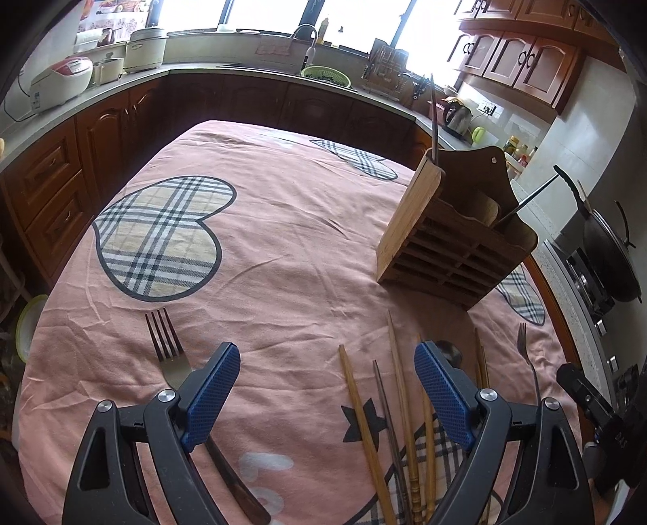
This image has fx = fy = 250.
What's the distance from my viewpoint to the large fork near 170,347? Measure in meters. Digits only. 0.166
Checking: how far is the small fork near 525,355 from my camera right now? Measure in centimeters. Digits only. 27.6
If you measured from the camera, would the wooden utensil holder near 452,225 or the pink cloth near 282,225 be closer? wooden utensil holder
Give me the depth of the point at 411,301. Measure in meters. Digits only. 0.274
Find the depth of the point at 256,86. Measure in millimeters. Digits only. 1018
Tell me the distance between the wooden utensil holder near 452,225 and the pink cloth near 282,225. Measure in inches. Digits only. 7.4
